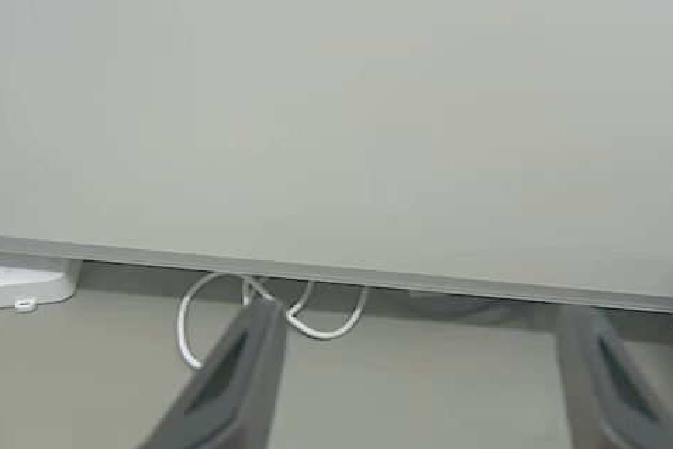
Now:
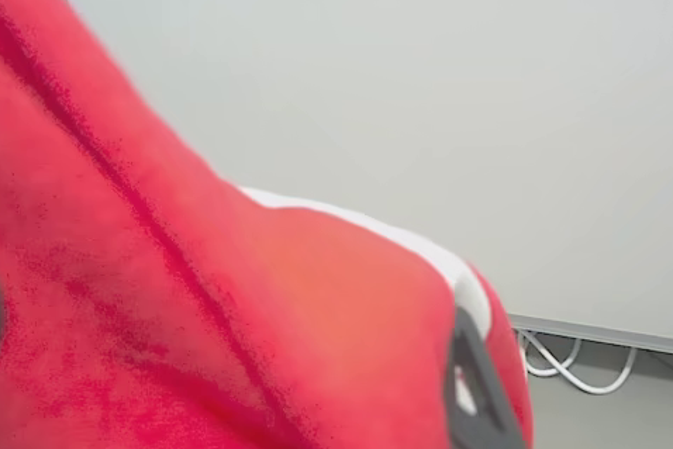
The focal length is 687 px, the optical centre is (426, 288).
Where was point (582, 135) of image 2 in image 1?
[266, 39]
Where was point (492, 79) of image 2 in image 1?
out of view
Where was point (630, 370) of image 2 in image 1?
[361, 311]
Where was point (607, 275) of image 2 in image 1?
[319, 204]
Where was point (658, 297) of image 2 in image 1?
[375, 226]
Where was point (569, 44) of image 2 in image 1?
out of view
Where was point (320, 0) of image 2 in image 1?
out of view
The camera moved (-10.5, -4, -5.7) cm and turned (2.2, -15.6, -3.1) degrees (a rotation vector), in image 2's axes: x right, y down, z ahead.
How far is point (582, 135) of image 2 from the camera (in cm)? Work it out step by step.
In image 1: (266, 39)
Lens distortion: small
Without the rotation = (266, 39) rotated by (-2.2, 15.6, 3.1) degrees = (469, 71)
Shift in x = 469 - 582 = -113 px
Pixels from centre = 469 - 426 = 43 px
Depth = (focal length × move right - pixels from centre × move ahead) / shift = (687 × (-10.5) - 43 × (-5.7)) / (-113) = (-7213.5 - (-245.1)) / (-113) = -6968.4 / (-113) = 61.7 cm
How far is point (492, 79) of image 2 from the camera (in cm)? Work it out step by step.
In image 1: out of view, so can't triangulate
Depth ≈ 61.6 cm
